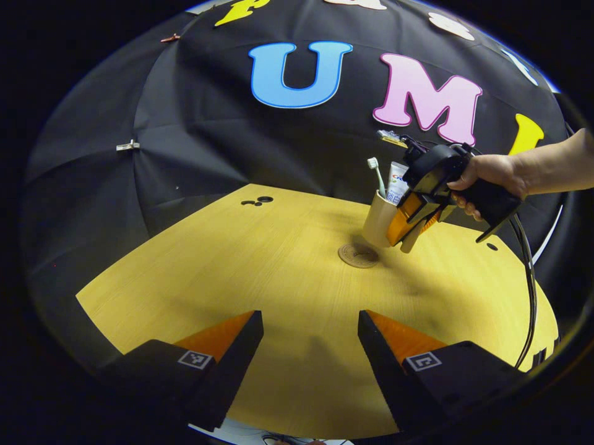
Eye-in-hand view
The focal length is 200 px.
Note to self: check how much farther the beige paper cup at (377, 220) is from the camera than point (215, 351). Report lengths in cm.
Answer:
24.9cm.
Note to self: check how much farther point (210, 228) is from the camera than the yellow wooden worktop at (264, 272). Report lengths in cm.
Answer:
11.5cm.
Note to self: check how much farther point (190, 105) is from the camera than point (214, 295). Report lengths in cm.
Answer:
25.8cm.
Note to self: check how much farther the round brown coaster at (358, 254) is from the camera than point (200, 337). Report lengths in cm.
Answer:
29.8cm.
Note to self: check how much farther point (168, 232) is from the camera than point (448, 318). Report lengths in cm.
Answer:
18.7cm.
